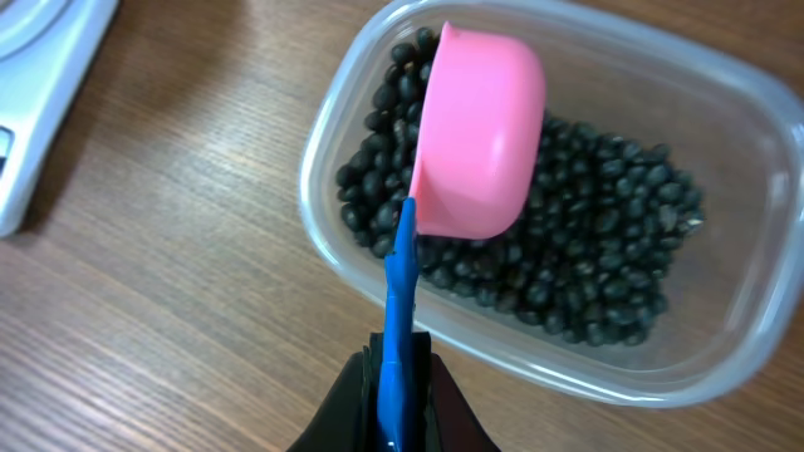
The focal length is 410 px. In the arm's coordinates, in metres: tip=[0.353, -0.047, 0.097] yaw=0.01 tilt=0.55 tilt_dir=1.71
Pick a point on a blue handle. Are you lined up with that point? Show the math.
Blue handle: pixel (395, 391)
Where the gripper would land: (396, 374)
Error right in the picture ≈ 0.001 m
Error up in the picture ≈ 0.003 m
Picture right, in the arm's axes = (cos(yaw), sin(yaw)) = (cos(0.01), sin(0.01)) = (1.000, 0.010)
Picture up, in the arm's axes = (-sin(yaw), cos(yaw)) = (-0.010, 1.000)
Move = error right · picture right + error up · picture up = 0.001 · (1.000, 0.010) + 0.003 · (-0.010, 1.000) = (0.001, 0.003) m
Goal = tip + move = (0.353, -0.047) + (0.001, 0.003) = (0.354, -0.044) m
Distance to move = √(0.001² + 0.003²) = 0.003 m
Lined up (within 0.02 m)? 0.003 < 0.02, so yes
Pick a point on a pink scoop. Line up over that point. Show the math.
Pink scoop: pixel (484, 101)
Where the gripper would land: (396, 374)
Error right in the picture ≈ 0.024 m
Error up in the picture ≈ 0.076 m
Picture right, in the arm's axes = (cos(yaw), sin(yaw)) = (cos(0.01), sin(0.01)) = (1.000, 0.010)
Picture up, in the arm's axes = (-sin(yaw), cos(yaw)) = (-0.010, 1.000)
Move = error right · picture right + error up · picture up = 0.024 · (1.000, 0.010) + 0.076 · (-0.010, 1.000) = (0.023, 0.076) m
Goal = tip + move = (0.353, -0.047) + (0.023, 0.076) = (0.376, 0.029) m
Distance to move = √(0.023² + 0.076²) = 0.079 m
Already lined up (within 0.02 m)? 0.079 ≥ 0.02, so no
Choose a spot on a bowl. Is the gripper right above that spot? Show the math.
Bowl: pixel (641, 82)
Where the gripper would land: (396, 374)
Error right in the picture ≈ 0.114 m
Error up in the picture ≈ 0.120 m
Picture right, in the arm's axes = (cos(yaw), sin(yaw)) = (cos(0.01), sin(0.01)) = (1.000, 0.010)
Picture up, in the arm's axes = (-sin(yaw), cos(yaw)) = (-0.010, 1.000)
Move = error right · picture right + error up · picture up = 0.114 · (1.000, 0.010) + 0.120 · (-0.010, 1.000) = (0.113, 0.121) m
Goal = tip + move = (0.353, -0.047) + (0.113, 0.121) = (0.466, 0.074) m
Distance to move = √(0.113² + 0.121²) = 0.166 m
Lined up (within 0.02 m)? 0.166 ≥ 0.02, so no
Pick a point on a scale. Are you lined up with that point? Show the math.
Scale: pixel (52, 29)
Where the gripper would land: (396, 374)
Error right in the picture ≈ -0.198 m
Error up in the picture ≈ 0.155 m
Picture right, in the arm's axes = (cos(yaw), sin(yaw)) = (cos(0.01), sin(0.01)) = (1.000, 0.010)
Picture up, in the arm's axes = (-sin(yaw), cos(yaw)) = (-0.010, 1.000)
Move = error right · picture right + error up · picture up = -0.198 · (1.000, 0.010) + 0.155 · (-0.010, 1.000) = (-0.200, 0.153) m
Goal = tip + move = (0.353, -0.047) + (-0.200, 0.153) = (0.153, 0.106) m
Distance to move = √((-0.200)² + 0.153²) = 0.252 m
Lined up (within 0.02 m)? 0.252 ≥ 0.02, so no
